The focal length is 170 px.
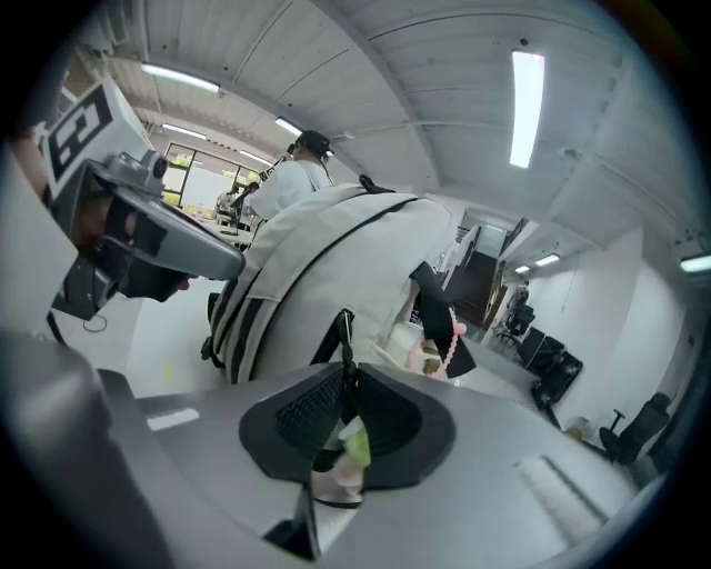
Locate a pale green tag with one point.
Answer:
(356,443)

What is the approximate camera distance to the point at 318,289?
147 millimetres

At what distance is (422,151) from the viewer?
197.3cm

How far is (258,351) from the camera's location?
5.88 inches

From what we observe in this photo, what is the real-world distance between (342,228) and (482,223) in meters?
5.910

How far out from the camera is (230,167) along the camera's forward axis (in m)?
3.134

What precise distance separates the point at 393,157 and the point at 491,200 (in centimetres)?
188.1

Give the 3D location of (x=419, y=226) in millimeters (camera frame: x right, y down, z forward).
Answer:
(72, -60, 170)

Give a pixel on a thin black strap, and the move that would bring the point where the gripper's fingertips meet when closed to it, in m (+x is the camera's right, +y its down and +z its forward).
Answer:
[346, 333], offset (0.002, -0.014, 0.013)

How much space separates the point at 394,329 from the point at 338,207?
170 millimetres

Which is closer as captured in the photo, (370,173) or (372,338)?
(372,338)

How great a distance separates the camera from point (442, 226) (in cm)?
17.0

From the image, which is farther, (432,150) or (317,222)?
(432,150)

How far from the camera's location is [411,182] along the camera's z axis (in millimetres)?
3130

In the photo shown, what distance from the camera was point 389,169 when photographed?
305.6cm

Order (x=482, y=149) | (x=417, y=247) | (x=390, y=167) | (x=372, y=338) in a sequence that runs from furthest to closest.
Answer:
(x=390, y=167) → (x=482, y=149) → (x=417, y=247) → (x=372, y=338)

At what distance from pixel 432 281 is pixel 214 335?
297 mm

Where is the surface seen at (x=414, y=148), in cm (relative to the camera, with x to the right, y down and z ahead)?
(95.0, -205.7, 209.0)

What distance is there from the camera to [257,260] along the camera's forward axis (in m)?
0.200
